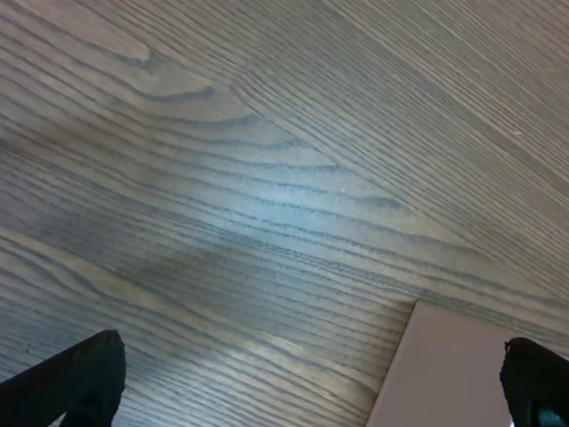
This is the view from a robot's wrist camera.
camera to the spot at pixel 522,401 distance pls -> ~82 millimetres
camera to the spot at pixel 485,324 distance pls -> ~289 millimetres
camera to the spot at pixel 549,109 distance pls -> ~305 millimetres
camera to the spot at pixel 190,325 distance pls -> ~234 millimetres
